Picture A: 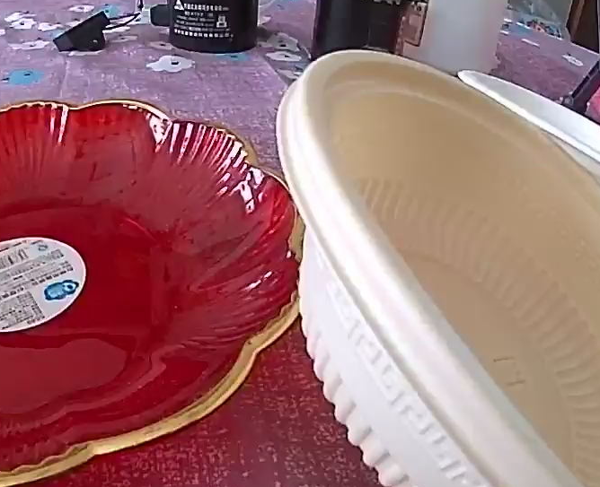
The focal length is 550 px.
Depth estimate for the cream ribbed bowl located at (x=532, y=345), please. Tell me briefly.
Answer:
Roughly 15.9 cm from the viewpoint.
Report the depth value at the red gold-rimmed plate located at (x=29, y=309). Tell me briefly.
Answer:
14.6 cm, roughly.
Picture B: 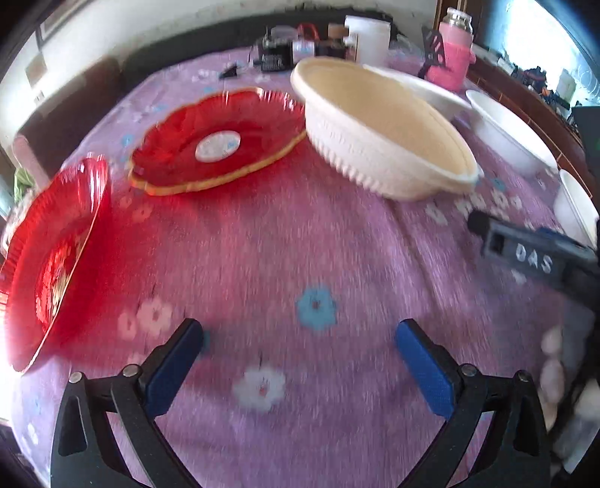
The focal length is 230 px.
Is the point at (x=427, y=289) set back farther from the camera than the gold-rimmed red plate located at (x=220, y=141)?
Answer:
No.
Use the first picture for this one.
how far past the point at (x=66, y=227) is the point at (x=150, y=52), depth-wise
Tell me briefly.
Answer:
Roughly 14.2 cm farther from the camera.
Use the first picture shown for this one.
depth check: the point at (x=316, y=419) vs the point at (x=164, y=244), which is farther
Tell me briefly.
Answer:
The point at (x=164, y=244) is farther.
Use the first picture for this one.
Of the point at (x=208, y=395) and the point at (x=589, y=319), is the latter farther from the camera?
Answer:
Yes.
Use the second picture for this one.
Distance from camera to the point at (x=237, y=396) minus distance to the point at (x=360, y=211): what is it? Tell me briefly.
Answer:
Approximately -5.3 cm.
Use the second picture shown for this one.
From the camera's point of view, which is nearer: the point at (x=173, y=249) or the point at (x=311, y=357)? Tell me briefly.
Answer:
The point at (x=311, y=357), I think.
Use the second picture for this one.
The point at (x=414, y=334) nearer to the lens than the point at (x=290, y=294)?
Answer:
Yes.
